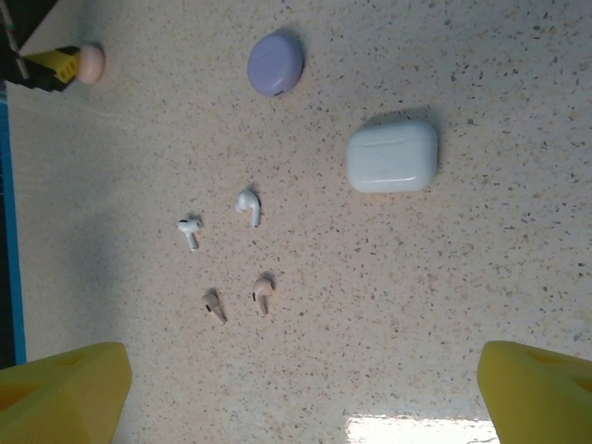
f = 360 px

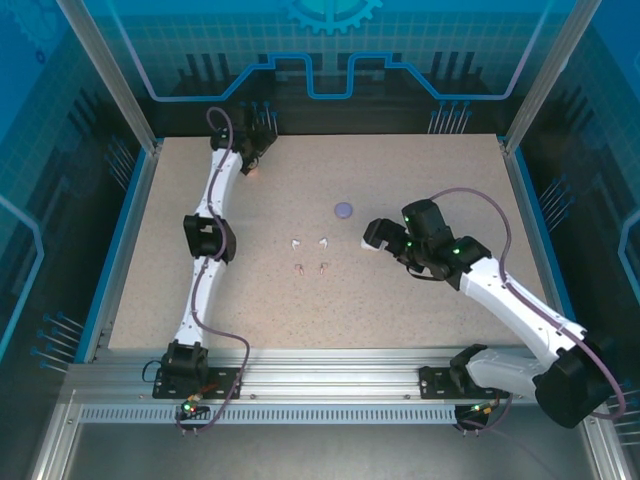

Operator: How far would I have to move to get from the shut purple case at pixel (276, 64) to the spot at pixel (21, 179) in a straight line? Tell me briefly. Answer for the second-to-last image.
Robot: Somewhere around 565 mm.
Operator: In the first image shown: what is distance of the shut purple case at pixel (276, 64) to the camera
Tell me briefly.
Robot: Roughly 283 mm from the viewpoint.
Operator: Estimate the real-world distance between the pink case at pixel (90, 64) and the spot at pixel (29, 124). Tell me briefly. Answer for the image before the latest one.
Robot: Somewhere around 238 mm.
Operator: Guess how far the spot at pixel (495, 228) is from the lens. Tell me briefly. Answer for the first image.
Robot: Roughly 213 mm from the viewpoint.
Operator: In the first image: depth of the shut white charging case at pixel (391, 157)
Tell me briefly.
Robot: 227 mm from the camera.
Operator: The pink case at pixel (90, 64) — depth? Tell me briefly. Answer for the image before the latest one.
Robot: About 456 mm.
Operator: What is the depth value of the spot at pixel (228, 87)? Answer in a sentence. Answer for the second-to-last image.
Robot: I'd say 338 mm.
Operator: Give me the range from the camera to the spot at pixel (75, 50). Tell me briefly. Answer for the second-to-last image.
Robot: Roughly 460 mm from the viewpoint.
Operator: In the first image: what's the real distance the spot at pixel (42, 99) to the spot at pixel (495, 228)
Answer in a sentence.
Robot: I'd say 670 mm.
